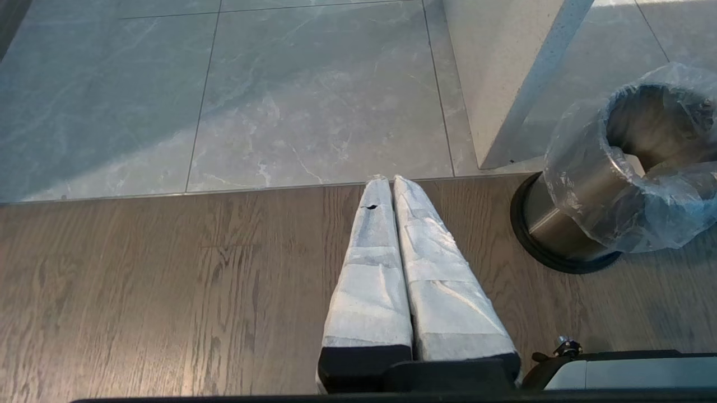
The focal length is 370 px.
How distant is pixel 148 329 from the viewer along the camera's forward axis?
70.8cm

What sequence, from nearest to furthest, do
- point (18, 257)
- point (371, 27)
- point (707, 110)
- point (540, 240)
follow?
point (707, 110)
point (540, 240)
point (18, 257)
point (371, 27)

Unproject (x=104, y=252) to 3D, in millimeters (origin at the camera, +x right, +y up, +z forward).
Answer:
(-552, -99, 784)

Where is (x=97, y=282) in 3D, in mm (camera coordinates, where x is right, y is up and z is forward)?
(-549, -158, 758)

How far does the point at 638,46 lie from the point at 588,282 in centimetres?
70.6

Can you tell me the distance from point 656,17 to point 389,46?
75.9cm

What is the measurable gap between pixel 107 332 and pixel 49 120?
62.7cm

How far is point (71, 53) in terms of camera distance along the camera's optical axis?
106.3cm

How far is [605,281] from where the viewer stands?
0.72 meters

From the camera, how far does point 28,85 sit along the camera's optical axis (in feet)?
3.32

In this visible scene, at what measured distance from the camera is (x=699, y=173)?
452mm

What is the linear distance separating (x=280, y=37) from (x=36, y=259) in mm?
827

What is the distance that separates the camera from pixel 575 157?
0.55m

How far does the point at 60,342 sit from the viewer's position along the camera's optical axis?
0.71 meters

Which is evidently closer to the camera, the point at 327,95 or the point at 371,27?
the point at 327,95

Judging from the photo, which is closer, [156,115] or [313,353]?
[313,353]

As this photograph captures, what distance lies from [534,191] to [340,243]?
41.3cm

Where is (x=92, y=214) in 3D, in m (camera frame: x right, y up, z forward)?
(-0.609, -0.016, 0.826)

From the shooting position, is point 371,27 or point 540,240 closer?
point 540,240

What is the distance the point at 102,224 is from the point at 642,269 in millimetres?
1160

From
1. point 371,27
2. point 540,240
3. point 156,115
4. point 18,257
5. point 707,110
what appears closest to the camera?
point 707,110

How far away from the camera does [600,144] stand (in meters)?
0.50

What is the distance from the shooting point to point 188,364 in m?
0.67
